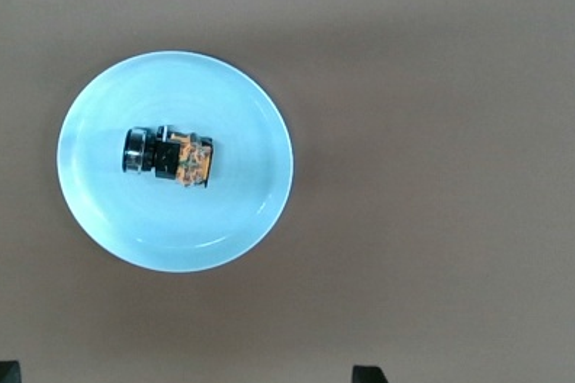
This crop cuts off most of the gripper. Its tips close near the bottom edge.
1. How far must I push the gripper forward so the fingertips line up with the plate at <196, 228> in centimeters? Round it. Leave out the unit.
32
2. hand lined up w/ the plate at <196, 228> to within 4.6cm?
yep
